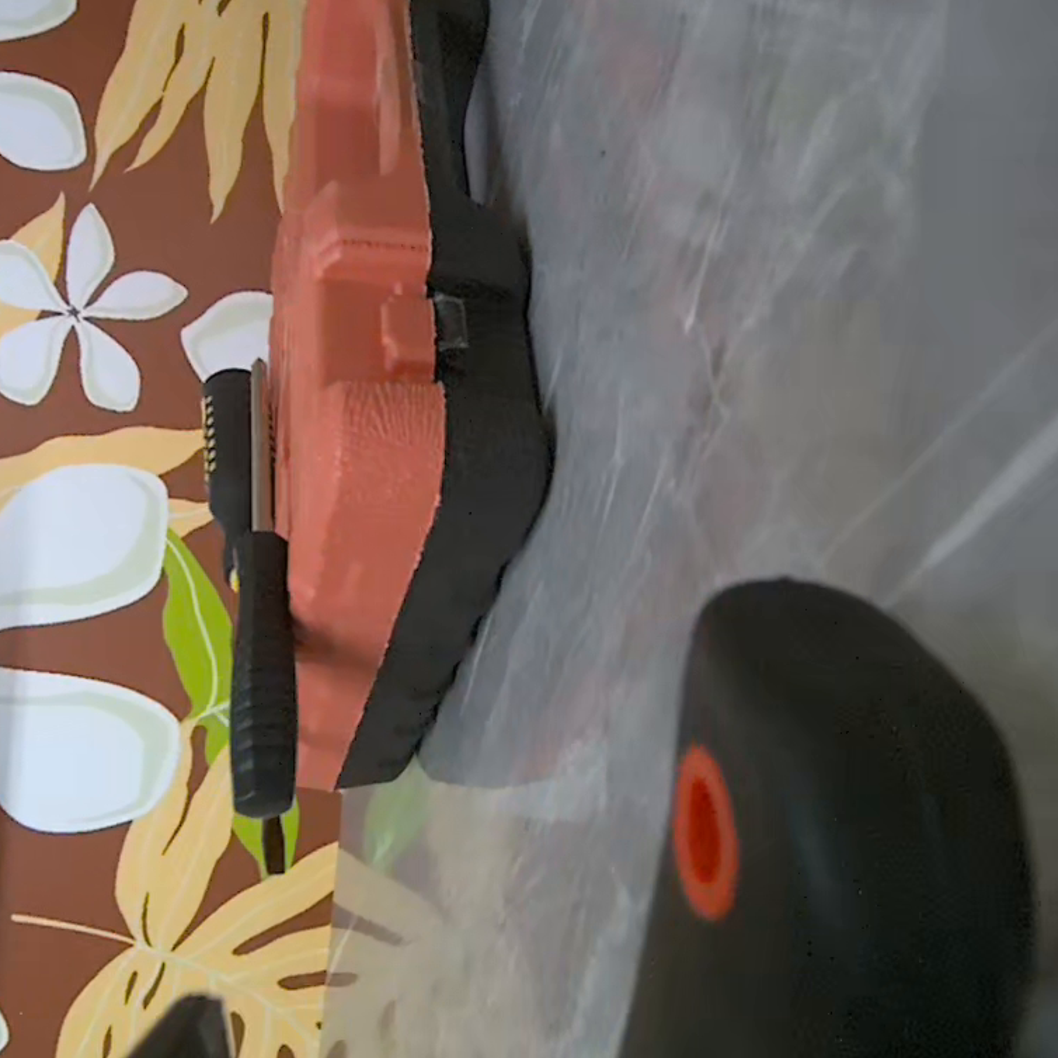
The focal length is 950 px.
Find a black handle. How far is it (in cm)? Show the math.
Pixel: (263, 650)
Opposite edges: (264, 531), (264, 818)
Size in pixels = 818 − 531 = 287 px
True size ≈ 7.3 cm
Depth = focal length × true size ÷ size in pixels = 950 × 7.3 ÷ 287 = 24.2 cm
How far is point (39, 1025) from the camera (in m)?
0.514
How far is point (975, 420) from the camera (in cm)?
10.1
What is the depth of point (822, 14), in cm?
13.5
